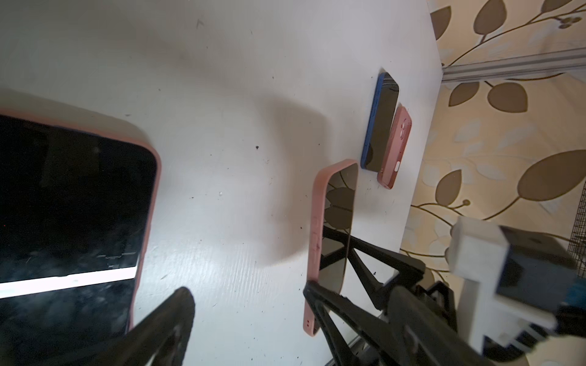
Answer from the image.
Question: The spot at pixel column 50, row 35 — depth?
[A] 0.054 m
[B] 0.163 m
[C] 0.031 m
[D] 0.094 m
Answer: D

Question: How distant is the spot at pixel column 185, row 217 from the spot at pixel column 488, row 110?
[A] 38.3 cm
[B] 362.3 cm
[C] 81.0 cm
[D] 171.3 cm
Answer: C

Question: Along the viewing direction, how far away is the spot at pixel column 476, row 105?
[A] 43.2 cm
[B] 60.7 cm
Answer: B

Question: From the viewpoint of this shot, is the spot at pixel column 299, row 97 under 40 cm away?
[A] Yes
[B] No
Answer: A

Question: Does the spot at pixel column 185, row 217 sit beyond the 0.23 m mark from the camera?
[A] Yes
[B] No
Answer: B

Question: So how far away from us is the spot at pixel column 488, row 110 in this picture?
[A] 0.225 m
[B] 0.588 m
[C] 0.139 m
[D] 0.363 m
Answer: B

